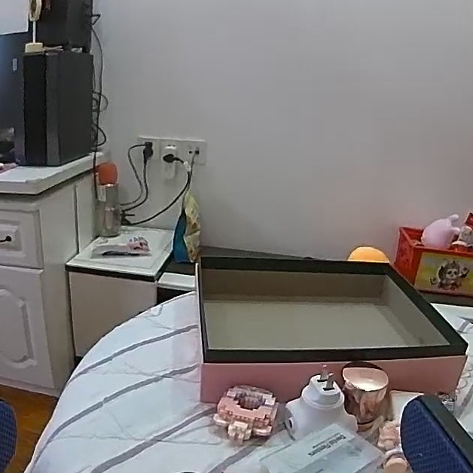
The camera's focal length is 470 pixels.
(1) Looking at the pink brick model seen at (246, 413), would the pink storage box seen at (276, 321) have to come closer to the camera or go farther from it to end up there?
Solution: Closer
(2) Would a finger opening of 0.1 m be too small for the pink brick model? Return a boolean.
Solution: False
(3) To head to the pink brick model, should the pink storage box seen at (276, 321) move down or up in the image?
Solution: Down
